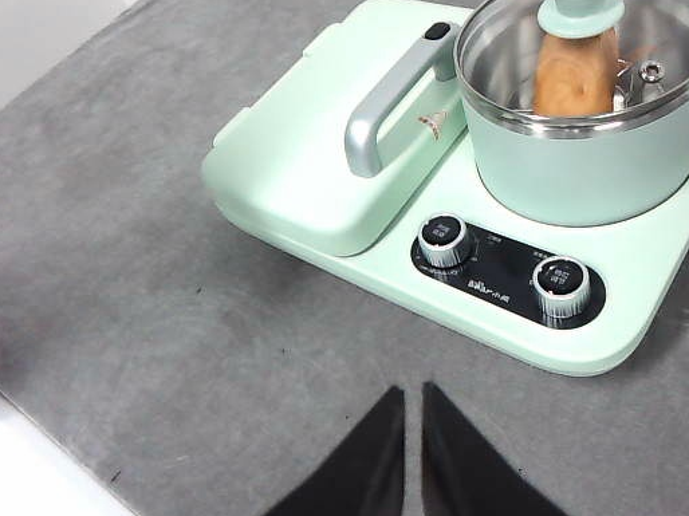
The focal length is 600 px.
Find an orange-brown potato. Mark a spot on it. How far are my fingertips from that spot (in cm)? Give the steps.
Where the fingertips would meet: pixel (415, 405), depth ≈ 12.3 cm
Orange-brown potato: pixel (577, 69), depth ≈ 37.0 cm
Ahead = object depth − fingertip depth = 37.0 − 12.3 = 24.7 cm
Right of the fingertips ≈ 10.1 cm
Down from the fingertips ≈ -14.7 cm
Straight-line distance = √(ahead² + right² + down²) = √(24.7² + 10.1² + (-14.7)²) = 30.5 cm
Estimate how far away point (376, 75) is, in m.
0.491
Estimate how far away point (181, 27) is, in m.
0.813
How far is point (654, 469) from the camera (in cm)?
35.3
